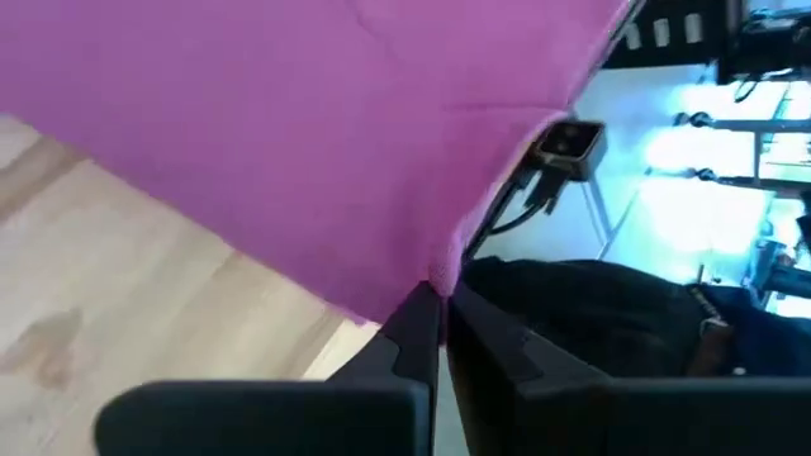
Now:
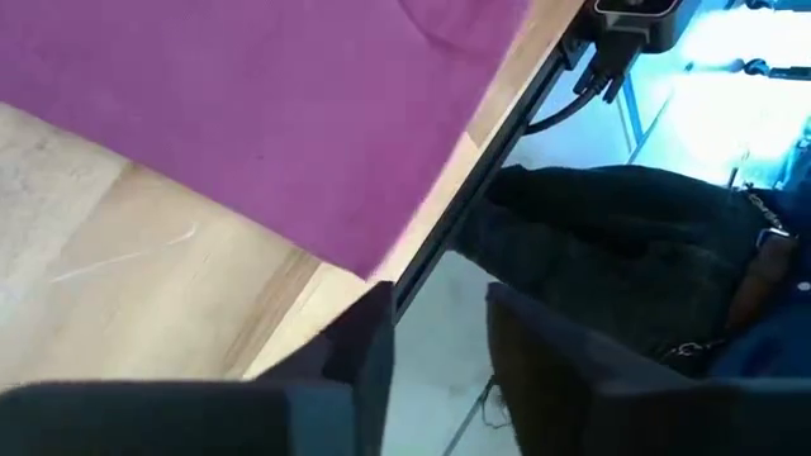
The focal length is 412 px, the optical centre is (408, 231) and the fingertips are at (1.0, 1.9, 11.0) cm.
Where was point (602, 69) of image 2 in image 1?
[544, 190]
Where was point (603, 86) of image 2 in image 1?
[545, 203]
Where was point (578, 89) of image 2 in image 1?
[527, 204]
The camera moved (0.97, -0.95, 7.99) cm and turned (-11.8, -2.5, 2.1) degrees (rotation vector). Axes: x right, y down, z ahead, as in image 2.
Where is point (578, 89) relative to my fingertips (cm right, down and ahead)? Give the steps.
In image 1: (527, 204)
Lens distortion: small
Without the rotation = (527, 204) rotated by (11.8, 2.5, -2.1) degrees = (549, 110)
Parallax in x = 549 − 578 = -29 px
Pixels from centre = 549 − 408 = 141 px
Depth = (focal length × move right − pixels from centre × move ahead) ÷ parallax = (412 × 0.97 − 141 × 7.99) ÷ (-29) = (399.64 − 1126.59) ÷ (-29) = -726.95 ÷ (-29) = 25.1 cm
Right of the camera ≈ 10.5 cm
Down from the camera ≈ -8.8 cm
From the fingertips = (right, down, depth) − fingertips = (10.5, -8.8, 25.1) − (1.0, 1.9, 11.0) = (9.5, -10.7, 14.1) cm
Between the fingers? no
